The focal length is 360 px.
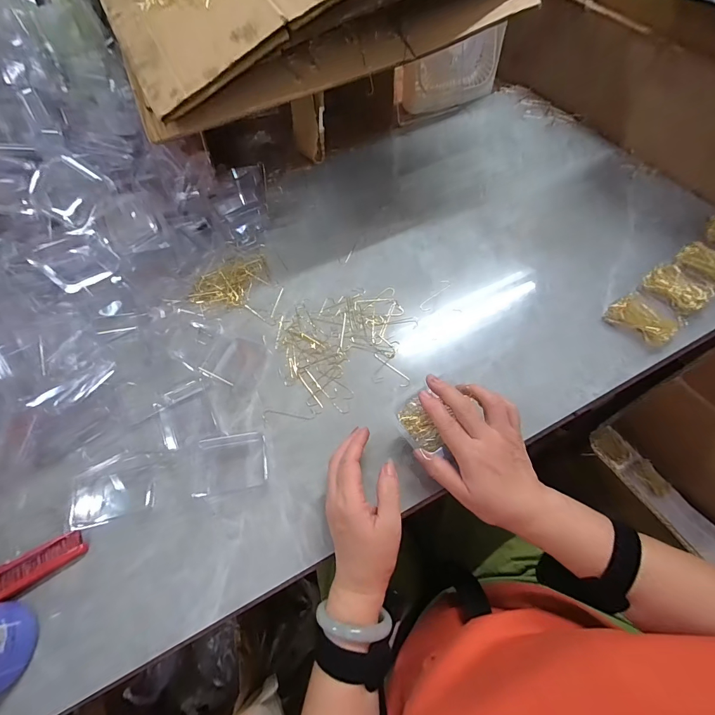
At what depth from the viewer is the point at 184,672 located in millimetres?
616

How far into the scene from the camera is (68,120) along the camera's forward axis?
53.2 centimetres

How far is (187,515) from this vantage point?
0.386 metres

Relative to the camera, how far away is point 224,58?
0.392 metres

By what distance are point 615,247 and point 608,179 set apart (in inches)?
6.09

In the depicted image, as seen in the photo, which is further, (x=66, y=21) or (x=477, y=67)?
(x=477, y=67)

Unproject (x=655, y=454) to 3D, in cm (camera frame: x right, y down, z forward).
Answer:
(66.1, 21.5, 79.0)

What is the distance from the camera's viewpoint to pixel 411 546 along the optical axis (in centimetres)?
56.4

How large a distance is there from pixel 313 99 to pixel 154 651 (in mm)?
757

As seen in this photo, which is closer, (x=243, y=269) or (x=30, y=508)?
(x=30, y=508)

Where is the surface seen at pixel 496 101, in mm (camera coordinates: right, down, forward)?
(297, -547, 759)

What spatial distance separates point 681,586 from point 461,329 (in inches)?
12.45

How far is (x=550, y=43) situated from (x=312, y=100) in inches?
19.41

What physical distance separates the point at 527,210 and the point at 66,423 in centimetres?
71.8

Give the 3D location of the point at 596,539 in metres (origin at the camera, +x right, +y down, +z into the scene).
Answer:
(0.214, 0.164, 0.320)

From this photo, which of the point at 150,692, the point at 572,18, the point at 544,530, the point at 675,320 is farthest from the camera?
the point at 572,18

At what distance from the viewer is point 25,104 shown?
50.4cm

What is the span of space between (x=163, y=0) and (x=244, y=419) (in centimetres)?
55.1

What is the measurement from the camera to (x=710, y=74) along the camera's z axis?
1.766ft

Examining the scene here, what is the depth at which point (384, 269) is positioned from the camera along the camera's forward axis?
533mm

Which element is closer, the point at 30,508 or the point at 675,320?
the point at 30,508

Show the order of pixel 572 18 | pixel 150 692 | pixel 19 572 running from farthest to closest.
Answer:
pixel 572 18
pixel 150 692
pixel 19 572

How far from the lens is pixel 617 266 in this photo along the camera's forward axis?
1.725ft
